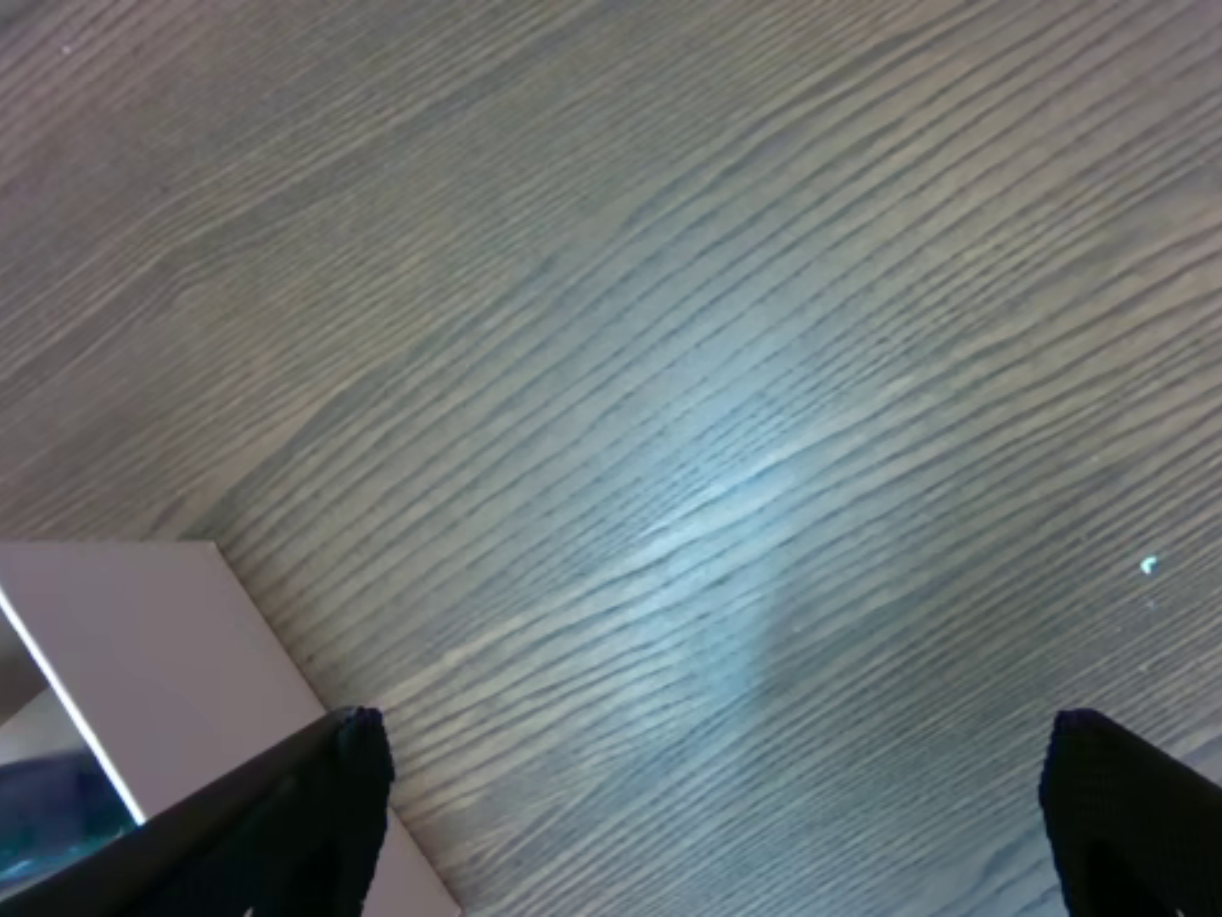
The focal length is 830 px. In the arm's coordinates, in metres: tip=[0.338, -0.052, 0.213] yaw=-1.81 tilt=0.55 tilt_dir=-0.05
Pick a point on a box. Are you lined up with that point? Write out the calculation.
Box: at (136, 666)
Where the gripper would land: (771, 609)
Offset right in the picture ≈ -0.209 m
Offset up in the picture ≈ -0.018 m
Picture right, in the arm's axes = (cos(yaw), sin(yaw)) = (cos(-1.81), sin(-1.81)) = (-0.237, -0.972)
Picture up, in the arm's axes = (-sin(yaw), cos(yaw)) = (0.972, -0.237)
Move = offset right × picture right + offset up × picture up = -0.209 × (-0.237, -0.972) + (-0.018) × (0.972, -0.237) = (0.032, 0.207) m
Goal = tip + move = (0.338, -0.052) + (0.032, 0.207) = (0.370, 0.155) m
Length of the move = √(0.032² + 0.207²) = 0.209 m
Lined up (within 0.02 m)? 0.209 ≥ 0.02, so no
